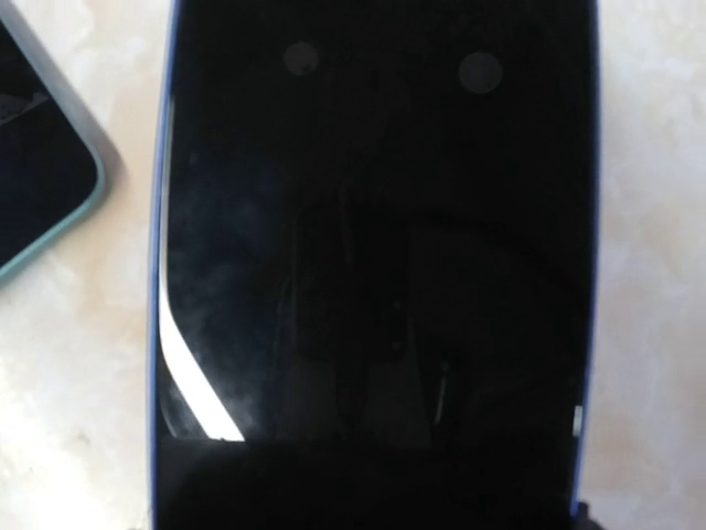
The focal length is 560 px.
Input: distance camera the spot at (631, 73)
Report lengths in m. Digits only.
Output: 0.183
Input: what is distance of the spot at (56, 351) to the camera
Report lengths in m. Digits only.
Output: 0.145
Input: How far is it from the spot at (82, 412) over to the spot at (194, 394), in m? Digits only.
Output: 0.082
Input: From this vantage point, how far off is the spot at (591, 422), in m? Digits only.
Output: 0.170
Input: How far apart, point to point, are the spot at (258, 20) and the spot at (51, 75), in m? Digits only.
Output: 0.103
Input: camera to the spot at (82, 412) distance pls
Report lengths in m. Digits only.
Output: 0.145
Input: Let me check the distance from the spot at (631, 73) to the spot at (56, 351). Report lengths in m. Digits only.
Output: 0.208
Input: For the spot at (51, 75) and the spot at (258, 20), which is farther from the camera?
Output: spot at (51, 75)
